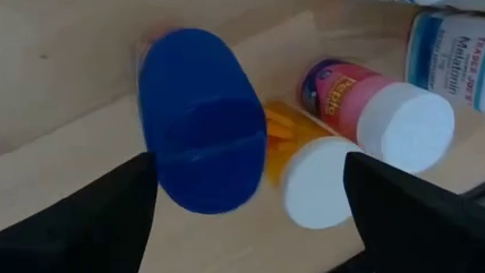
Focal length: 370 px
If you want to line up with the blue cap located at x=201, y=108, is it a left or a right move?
left
